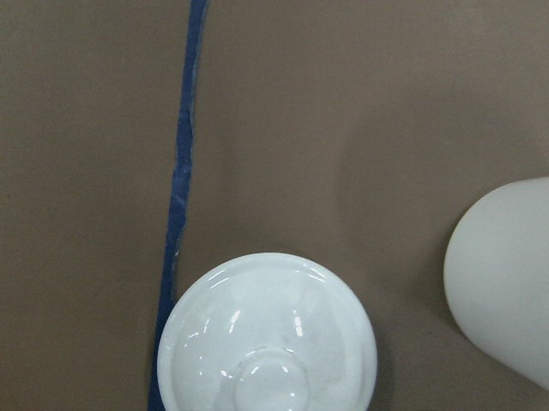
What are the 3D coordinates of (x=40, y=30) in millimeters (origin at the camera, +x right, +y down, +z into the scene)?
(-122, -93, 207)

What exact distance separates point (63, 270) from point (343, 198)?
151 mm

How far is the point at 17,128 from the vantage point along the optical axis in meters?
0.206

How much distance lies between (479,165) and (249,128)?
0.417 feet

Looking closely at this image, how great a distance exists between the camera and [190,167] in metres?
0.210

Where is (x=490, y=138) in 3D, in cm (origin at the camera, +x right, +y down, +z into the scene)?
(11.8, -3.8, 21.8)

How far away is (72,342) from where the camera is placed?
205 mm

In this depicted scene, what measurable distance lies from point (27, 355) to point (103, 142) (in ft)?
0.383

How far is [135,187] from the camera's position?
20.9cm

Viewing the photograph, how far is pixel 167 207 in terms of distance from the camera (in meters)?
0.209

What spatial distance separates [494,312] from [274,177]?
0.120 m

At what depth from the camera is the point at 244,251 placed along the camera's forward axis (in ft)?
0.692

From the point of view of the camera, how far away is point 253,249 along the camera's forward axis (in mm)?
211

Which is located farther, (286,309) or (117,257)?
(117,257)

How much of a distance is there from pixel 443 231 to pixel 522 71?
100mm

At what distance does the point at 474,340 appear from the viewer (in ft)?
0.656

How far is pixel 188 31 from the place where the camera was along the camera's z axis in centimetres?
21.1

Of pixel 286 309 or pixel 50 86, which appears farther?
pixel 50 86

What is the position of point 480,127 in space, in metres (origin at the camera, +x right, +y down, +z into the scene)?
(0.113, -0.044, 0.218)

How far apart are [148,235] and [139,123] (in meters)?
0.059
